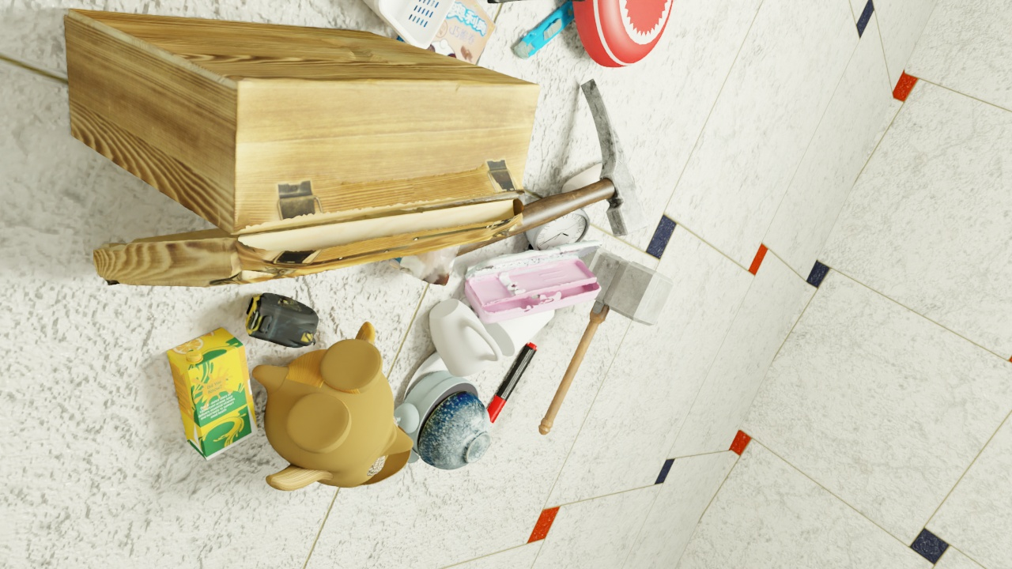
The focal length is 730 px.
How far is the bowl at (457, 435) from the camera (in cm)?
98.9
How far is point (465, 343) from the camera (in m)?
0.92
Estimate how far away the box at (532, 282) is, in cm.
100.7
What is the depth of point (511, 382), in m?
1.18
